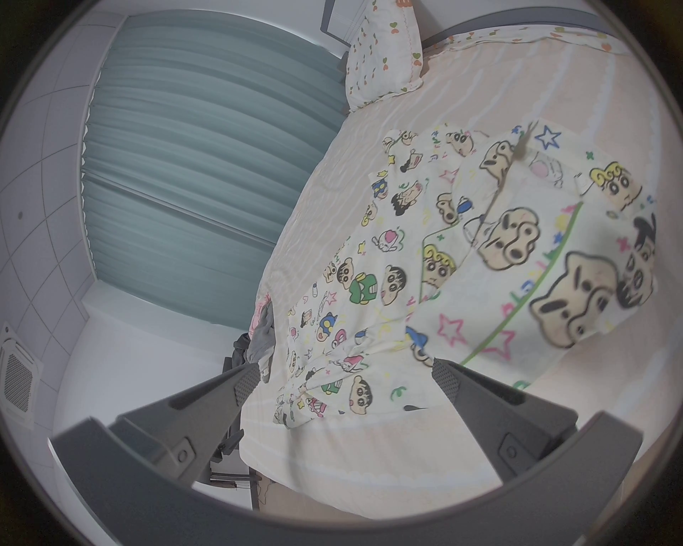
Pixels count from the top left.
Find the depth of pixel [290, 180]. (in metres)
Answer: 1.426 m
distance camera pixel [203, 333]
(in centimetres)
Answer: 212.9 cm
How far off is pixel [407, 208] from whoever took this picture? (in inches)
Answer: 9.8 in
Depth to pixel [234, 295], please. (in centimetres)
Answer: 206.5 cm
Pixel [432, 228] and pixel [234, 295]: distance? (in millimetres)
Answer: 2363 mm
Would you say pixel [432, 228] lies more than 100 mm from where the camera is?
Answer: yes
